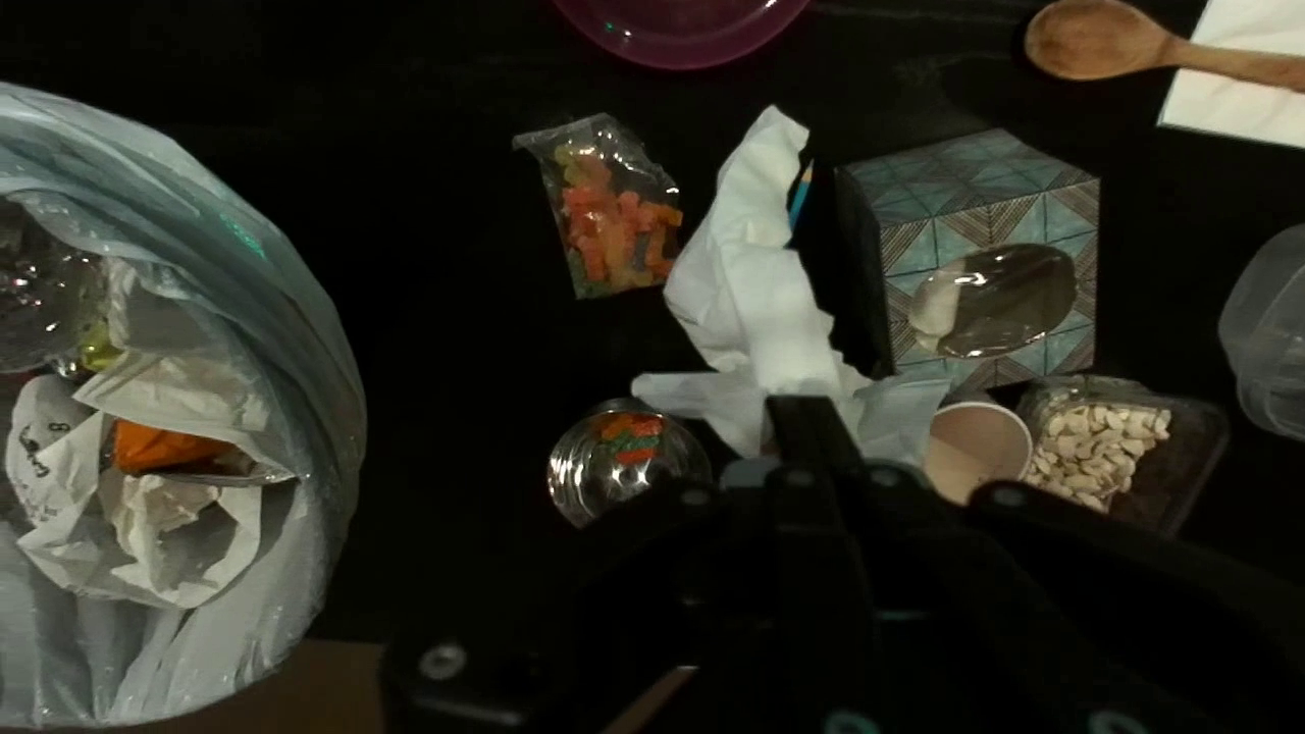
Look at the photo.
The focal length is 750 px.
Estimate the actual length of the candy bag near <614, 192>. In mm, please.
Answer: 118 mm
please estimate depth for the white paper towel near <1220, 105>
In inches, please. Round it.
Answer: 19 in
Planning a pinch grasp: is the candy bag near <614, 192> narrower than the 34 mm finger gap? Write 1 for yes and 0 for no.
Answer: 0
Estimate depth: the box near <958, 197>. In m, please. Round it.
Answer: 0.39 m
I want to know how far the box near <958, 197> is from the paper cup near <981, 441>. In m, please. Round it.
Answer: 0.18 m
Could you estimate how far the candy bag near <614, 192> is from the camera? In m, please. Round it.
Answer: 0.49 m
